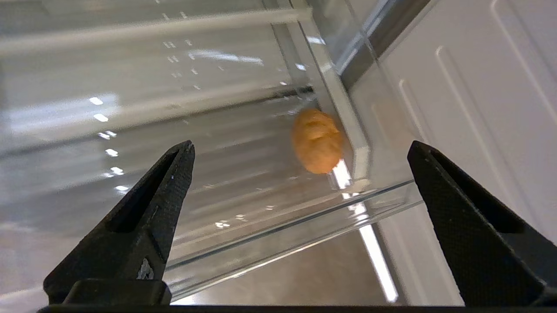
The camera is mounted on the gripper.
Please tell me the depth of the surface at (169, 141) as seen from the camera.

about 412 mm

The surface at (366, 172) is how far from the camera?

about 375 mm

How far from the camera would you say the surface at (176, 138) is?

about 415 mm

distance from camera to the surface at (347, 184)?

about 379 mm

